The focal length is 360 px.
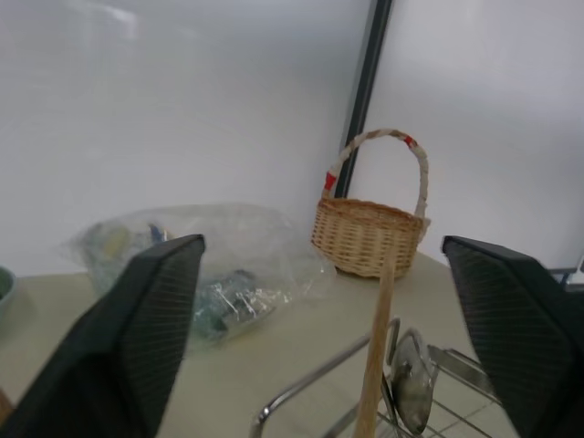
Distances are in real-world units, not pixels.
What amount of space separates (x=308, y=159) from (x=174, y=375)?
82.4 cm

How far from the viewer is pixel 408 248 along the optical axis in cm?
63.6

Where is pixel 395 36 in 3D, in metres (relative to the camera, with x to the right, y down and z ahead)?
(0.240, -0.428, 0.833)

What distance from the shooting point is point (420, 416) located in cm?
16.6

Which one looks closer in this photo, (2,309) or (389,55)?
(2,309)

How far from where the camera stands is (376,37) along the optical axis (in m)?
0.83

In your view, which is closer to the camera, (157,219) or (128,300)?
(128,300)

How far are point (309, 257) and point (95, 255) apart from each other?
0.903ft

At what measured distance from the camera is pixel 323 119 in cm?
86.2

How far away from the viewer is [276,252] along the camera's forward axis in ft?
1.56

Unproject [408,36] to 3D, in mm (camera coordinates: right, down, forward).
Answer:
(273, -433, 841)

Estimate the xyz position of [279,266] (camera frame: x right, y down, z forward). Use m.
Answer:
(-0.017, 0.061, 0.471)

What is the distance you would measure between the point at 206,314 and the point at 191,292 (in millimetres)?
314

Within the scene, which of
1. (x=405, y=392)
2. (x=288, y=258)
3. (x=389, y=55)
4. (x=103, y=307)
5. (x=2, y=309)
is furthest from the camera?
(x=389, y=55)

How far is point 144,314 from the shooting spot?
0.07m

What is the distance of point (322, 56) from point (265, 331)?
0.63 m

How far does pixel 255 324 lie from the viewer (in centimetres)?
43.5

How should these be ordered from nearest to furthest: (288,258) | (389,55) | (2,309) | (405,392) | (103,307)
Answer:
(103,307), (405,392), (2,309), (288,258), (389,55)

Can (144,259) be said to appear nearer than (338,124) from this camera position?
Yes

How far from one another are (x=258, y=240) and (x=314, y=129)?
0.47m

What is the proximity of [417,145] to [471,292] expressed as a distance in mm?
619

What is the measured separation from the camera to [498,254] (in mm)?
80

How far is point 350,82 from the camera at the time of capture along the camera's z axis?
2.843 ft
